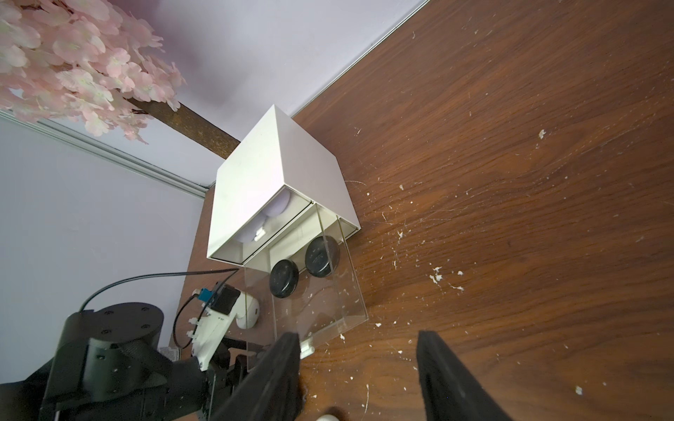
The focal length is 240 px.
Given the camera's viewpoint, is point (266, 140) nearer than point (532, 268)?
No

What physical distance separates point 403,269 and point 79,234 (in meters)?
0.837

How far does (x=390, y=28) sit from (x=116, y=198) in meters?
0.877

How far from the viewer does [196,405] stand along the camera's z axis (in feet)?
0.905

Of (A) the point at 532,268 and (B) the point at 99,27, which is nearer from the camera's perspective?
(A) the point at 532,268

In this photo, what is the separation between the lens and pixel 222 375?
279 millimetres

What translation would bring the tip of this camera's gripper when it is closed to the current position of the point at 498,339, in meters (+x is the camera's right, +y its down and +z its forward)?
(0.136, 0.059, 0.120)

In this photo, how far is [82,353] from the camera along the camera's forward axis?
20.3 centimetres

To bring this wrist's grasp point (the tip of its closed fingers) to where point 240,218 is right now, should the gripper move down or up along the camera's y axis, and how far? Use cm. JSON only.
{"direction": "up", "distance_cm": 4.3}

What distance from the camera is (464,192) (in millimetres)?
285

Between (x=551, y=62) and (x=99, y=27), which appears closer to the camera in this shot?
(x=551, y=62)

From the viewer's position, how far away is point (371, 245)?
1.109 ft

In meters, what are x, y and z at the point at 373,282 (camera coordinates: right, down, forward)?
(0.034, 0.088, 0.314)

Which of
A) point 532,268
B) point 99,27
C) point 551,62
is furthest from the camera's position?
point 99,27

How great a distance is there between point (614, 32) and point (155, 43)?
2.210 ft

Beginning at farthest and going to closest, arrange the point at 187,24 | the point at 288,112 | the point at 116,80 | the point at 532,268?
the point at 288,112 > the point at 187,24 > the point at 116,80 > the point at 532,268

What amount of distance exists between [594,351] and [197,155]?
0.953 metres

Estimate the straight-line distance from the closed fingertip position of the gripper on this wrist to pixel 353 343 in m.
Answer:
0.231

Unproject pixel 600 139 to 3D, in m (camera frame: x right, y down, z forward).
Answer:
(0.239, -0.064, 0.223)

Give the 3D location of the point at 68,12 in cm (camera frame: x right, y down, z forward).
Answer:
(-36.4, -24.2, 30.7)

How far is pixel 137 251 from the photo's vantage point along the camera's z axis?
0.690 metres

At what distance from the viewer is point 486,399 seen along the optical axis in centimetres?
6.3

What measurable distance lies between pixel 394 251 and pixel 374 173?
13.1 centimetres

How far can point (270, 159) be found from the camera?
302 mm

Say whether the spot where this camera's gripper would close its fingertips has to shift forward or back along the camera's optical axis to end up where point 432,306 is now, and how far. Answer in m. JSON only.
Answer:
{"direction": "forward", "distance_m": 0.165}

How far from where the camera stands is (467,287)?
0.808 ft

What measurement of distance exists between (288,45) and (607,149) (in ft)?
1.857
